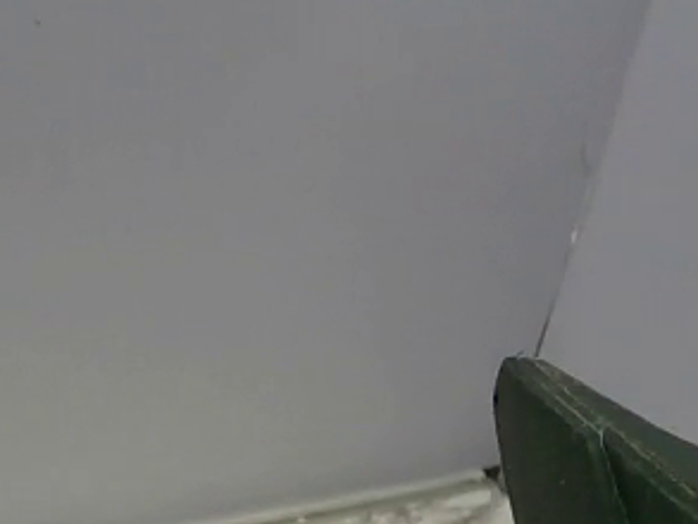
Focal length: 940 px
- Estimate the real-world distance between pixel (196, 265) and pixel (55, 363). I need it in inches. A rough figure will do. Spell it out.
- six inches
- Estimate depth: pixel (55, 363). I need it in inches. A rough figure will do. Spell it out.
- thirty-one inches
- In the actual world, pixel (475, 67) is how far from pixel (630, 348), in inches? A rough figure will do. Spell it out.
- fourteen inches
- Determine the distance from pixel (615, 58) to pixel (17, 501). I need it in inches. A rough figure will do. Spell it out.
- twenty-nine inches
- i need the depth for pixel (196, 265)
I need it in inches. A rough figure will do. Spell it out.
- thirty-two inches
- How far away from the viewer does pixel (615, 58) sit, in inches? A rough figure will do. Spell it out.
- thirty-nine inches
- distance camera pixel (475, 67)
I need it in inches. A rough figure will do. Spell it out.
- thirty-five inches
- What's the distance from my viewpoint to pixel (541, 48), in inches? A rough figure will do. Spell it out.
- thirty-seven inches
